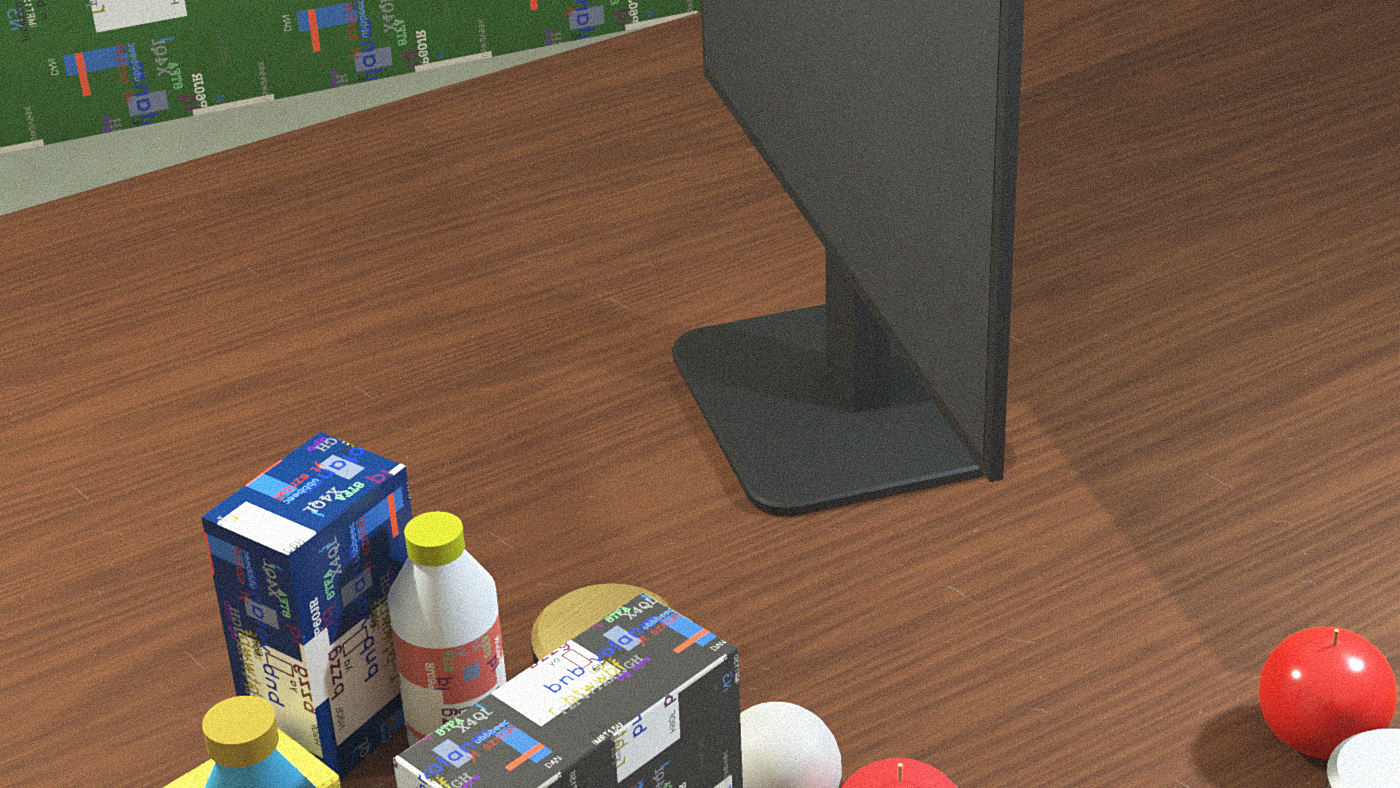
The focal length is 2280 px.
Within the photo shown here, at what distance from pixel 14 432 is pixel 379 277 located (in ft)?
0.96

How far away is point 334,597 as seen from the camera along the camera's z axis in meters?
1.18

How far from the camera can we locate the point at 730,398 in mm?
1508

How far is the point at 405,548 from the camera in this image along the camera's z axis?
1218 millimetres

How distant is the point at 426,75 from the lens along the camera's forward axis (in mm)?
3526

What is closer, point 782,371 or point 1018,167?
point 782,371

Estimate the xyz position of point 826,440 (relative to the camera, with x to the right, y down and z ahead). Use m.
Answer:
(0.081, 0.030, 1.463)

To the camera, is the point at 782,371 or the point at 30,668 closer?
the point at 30,668

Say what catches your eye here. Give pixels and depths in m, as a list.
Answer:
- box (316, 594): 1.165 m

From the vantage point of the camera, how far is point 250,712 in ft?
3.13

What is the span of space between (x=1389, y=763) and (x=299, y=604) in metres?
0.53

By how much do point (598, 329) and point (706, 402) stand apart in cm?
13.5

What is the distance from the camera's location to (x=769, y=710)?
116.6 centimetres

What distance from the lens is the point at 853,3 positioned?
1.30 metres

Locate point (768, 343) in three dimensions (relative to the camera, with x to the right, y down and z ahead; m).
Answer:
(0.047, -0.035, 1.563)

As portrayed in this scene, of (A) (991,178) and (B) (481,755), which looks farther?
(A) (991,178)

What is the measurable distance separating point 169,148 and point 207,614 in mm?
2113

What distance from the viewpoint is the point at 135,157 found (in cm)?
333.2
